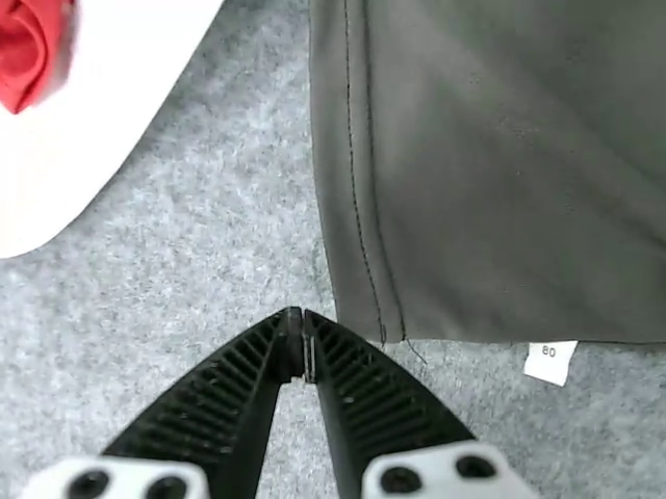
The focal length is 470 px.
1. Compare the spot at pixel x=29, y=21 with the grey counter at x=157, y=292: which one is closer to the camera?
spot at pixel x=29, y=21
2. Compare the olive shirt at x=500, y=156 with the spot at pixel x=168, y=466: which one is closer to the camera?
spot at pixel x=168, y=466
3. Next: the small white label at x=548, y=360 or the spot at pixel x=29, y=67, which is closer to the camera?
spot at pixel x=29, y=67
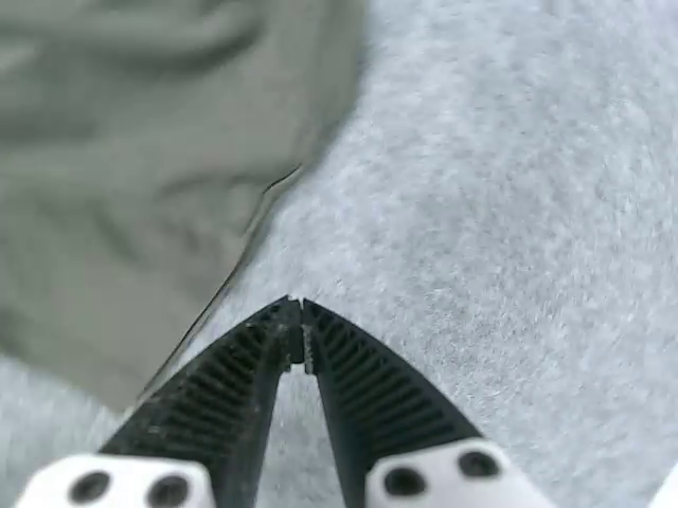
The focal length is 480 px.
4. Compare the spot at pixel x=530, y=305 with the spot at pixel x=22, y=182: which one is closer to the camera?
spot at pixel x=22, y=182
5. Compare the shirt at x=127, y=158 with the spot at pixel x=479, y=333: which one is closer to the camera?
shirt at x=127, y=158
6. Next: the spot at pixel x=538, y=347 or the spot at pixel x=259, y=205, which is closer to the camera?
spot at pixel x=259, y=205
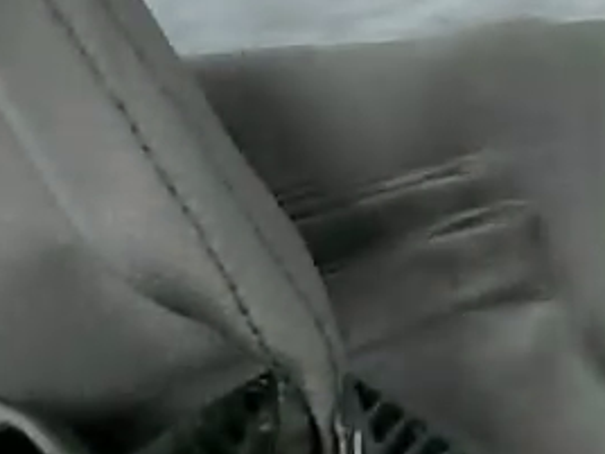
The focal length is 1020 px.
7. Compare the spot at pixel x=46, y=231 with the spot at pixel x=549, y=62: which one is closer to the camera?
spot at pixel x=46, y=231
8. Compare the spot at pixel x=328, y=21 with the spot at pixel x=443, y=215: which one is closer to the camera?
spot at pixel x=443, y=215
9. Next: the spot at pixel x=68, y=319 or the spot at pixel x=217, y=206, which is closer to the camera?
spot at pixel x=217, y=206
